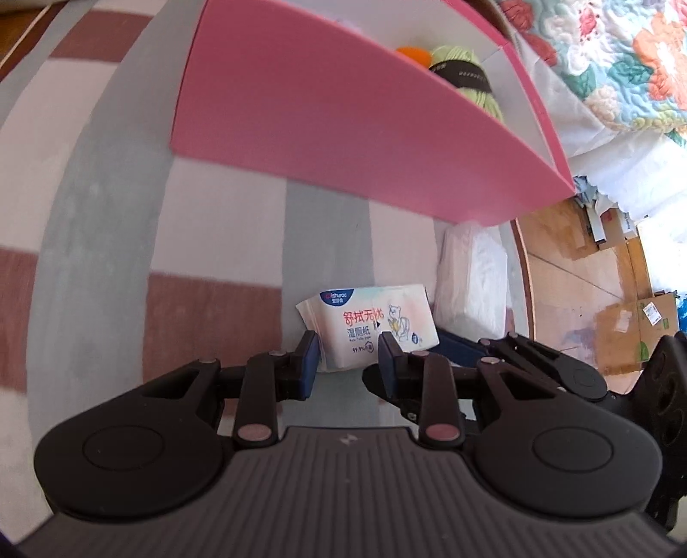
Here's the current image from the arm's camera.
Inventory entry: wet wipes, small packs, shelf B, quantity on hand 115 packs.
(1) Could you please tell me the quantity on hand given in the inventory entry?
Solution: 115 packs
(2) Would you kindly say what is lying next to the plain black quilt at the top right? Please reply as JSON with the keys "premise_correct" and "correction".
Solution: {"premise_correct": false, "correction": "The quilt at the top right is not plain black; it has a colourful floral pattern."}
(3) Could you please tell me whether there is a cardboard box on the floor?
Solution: Yes, there is.
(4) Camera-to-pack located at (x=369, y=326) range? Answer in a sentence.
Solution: The pack located at (x=369, y=326) sits about 16.1 cm away.
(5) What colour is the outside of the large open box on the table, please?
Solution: Pink
